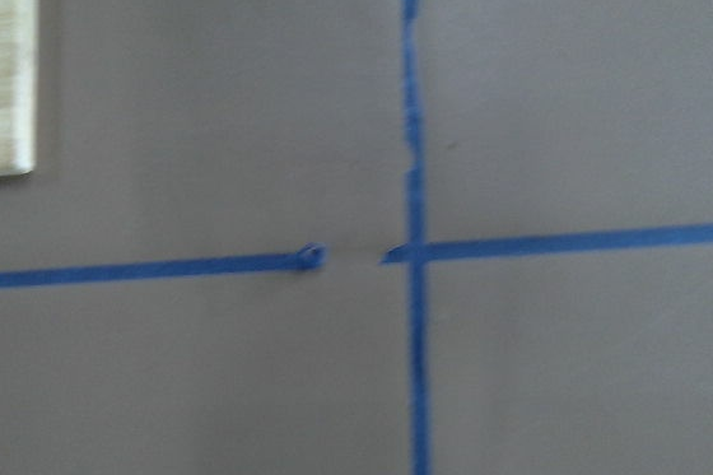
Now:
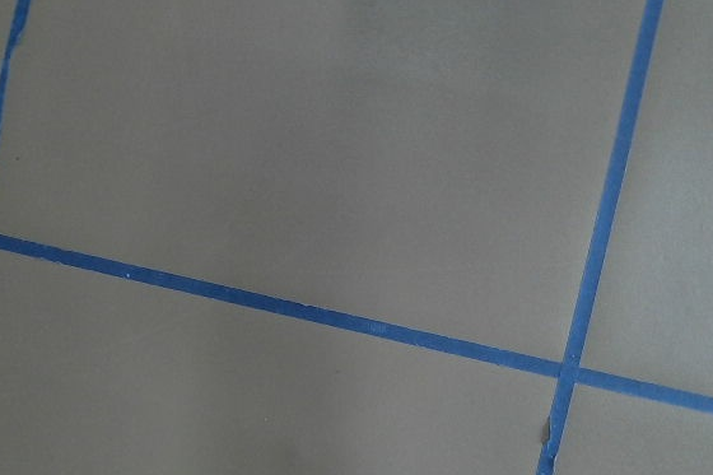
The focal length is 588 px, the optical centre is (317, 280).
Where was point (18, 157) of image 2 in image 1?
[452, 145]
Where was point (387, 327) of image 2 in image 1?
out of view
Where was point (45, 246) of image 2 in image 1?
[516, 242]
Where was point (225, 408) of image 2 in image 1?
out of view
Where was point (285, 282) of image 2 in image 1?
out of view
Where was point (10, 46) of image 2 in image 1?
[407, 21]
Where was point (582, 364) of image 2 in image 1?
out of view
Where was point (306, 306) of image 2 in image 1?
out of view
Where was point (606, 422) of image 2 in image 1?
out of view
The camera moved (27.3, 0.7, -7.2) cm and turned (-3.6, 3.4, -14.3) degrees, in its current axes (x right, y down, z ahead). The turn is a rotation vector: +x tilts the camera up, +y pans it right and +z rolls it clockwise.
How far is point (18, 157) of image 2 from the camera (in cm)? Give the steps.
Same point in image 1: (452, 145)
Lens distortion: small
Corrected for the turn = (452, 145) rotated by (3.6, -3.4, 14.3) degrees = (451, 142)
Parallax in x = 451 − 18 = 433 px
Pixels from centre = 451 − 317 = 134 px
Depth = (focal length × move right − pixels from centre × move ahead) ÷ parallax = (588 × 27.3 − 134 × (-7.2)) ÷ 433 = (16052.4 − (-964.8)) ÷ 433 = 17017.2 ÷ 433 = 39.3 cm
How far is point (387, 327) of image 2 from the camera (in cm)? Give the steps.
Same point in image 1: out of view, so can't triangulate
Estimated depth ≈ 37.5 cm
